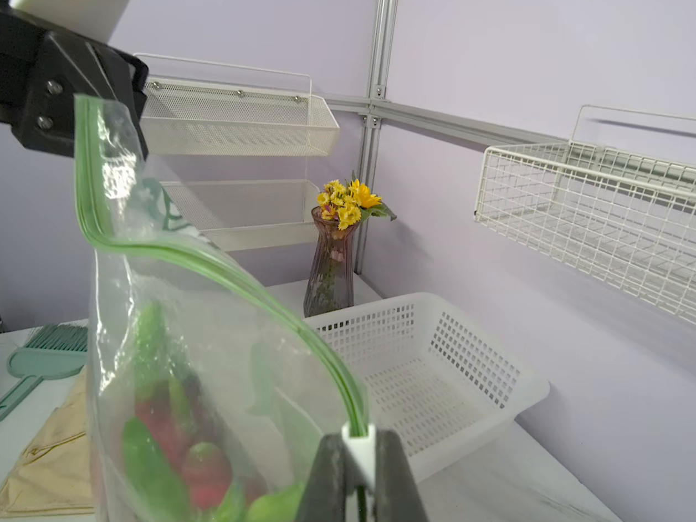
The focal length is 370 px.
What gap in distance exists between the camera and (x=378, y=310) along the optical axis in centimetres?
65.3

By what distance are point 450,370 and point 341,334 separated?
19.9 cm

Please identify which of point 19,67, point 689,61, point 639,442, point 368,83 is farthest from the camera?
point 368,83

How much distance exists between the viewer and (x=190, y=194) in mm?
721

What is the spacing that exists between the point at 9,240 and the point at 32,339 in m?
0.169

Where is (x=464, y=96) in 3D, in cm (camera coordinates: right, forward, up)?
(20.2, 62.6, 26.5)

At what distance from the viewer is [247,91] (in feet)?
2.301

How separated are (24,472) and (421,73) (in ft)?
2.660

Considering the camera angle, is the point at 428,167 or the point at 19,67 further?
the point at 428,167

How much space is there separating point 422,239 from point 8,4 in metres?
0.679

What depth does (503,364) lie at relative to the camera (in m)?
0.564

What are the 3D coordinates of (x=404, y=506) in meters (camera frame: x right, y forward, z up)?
(0.011, 0.072, -0.043)

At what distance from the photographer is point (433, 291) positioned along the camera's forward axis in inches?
30.22

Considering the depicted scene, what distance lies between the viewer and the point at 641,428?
45.6cm

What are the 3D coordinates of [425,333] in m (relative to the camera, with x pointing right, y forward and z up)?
(0.144, 0.690, -0.124)

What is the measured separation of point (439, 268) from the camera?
29.30 inches

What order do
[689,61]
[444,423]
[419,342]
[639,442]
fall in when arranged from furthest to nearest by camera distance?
[419,342] > [444,423] > [639,442] > [689,61]

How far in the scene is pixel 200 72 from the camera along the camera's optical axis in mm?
678

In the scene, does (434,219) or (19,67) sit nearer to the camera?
(19,67)

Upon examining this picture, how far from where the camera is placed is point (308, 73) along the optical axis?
77.0 centimetres

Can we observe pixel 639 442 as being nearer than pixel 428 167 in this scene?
Yes

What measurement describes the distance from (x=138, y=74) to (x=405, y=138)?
0.606 metres

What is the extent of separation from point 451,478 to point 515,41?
577mm
